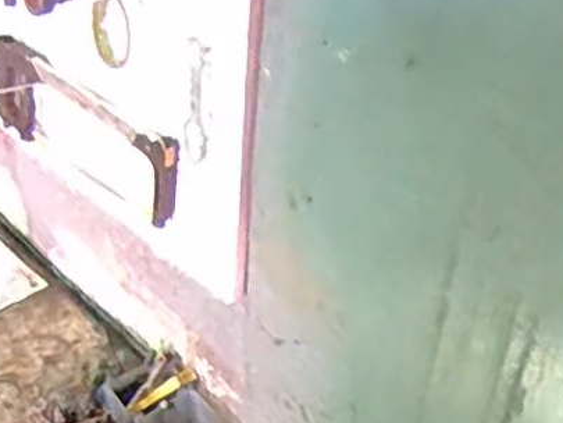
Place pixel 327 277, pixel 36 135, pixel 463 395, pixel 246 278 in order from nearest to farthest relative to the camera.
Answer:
pixel 463 395
pixel 327 277
pixel 246 278
pixel 36 135

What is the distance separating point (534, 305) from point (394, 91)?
219mm

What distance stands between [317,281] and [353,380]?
0.13 meters

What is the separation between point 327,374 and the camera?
107.5 cm

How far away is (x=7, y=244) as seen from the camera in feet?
5.34

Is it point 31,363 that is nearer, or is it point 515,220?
point 515,220

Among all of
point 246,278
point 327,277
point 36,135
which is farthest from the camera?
point 36,135

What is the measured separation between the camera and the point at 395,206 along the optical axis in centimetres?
85.5

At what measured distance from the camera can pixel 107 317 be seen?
1449mm

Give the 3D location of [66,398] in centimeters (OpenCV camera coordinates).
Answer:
(-31.7, 27.5, 131.8)

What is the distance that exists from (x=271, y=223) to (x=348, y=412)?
24.4cm

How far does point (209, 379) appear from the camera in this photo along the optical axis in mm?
1321

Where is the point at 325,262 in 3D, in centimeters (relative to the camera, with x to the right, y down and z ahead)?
(4.9, 5.5, 98.8)

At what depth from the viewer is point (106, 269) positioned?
4.697 feet

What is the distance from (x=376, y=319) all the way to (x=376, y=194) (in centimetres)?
16.6

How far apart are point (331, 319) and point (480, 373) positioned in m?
0.22

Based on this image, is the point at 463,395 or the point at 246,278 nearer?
the point at 463,395

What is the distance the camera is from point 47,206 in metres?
1.55

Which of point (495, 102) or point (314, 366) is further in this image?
point (314, 366)

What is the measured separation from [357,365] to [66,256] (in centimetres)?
68.0

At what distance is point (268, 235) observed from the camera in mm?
1051

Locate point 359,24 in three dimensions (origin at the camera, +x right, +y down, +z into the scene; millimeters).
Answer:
(69, -166, 803)

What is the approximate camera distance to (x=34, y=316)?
144.5 centimetres
